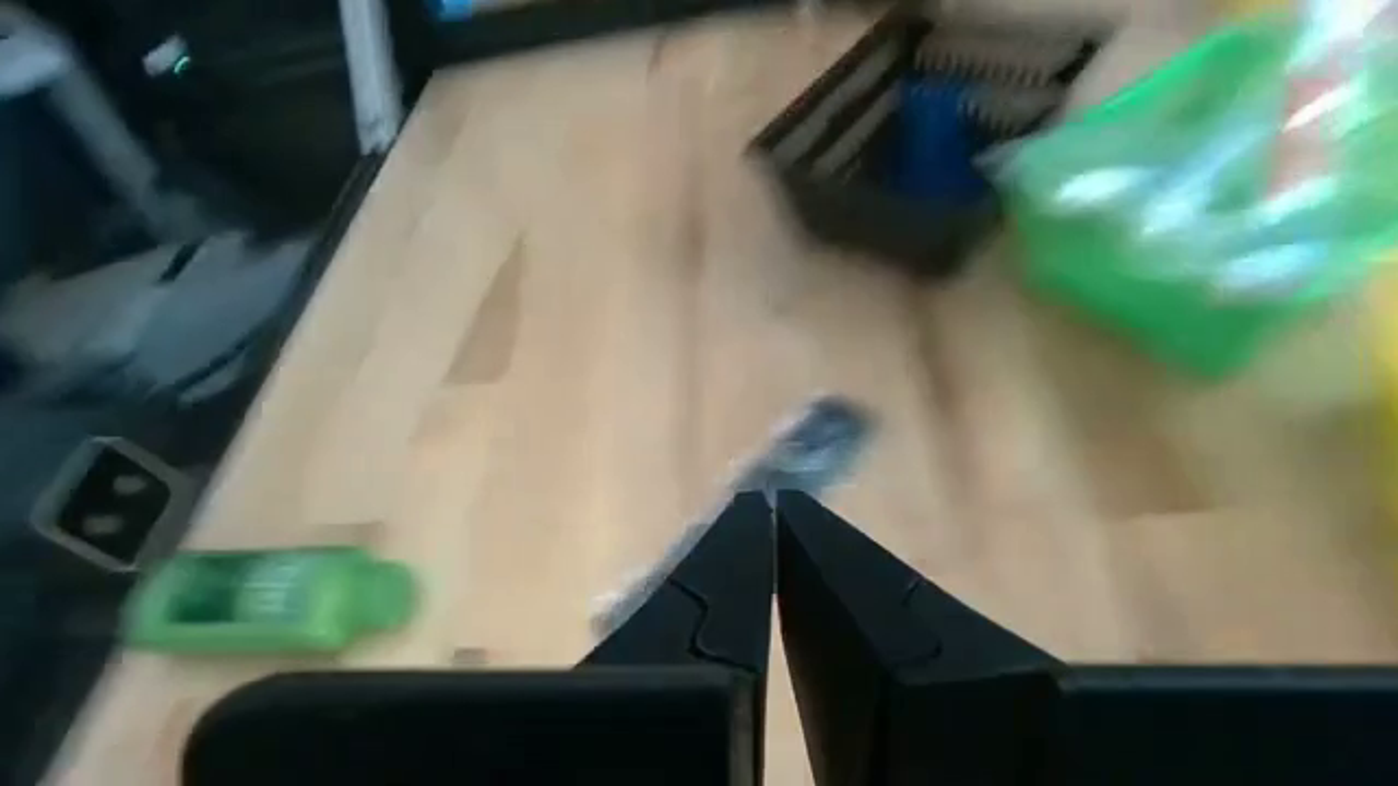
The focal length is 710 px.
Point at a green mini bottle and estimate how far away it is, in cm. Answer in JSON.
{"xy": [289, 599], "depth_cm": 25.1}
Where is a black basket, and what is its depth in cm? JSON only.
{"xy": [1012, 64], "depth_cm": 36.9}
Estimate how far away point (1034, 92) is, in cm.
35.7
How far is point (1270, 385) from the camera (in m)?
0.26
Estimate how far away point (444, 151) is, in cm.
50.0
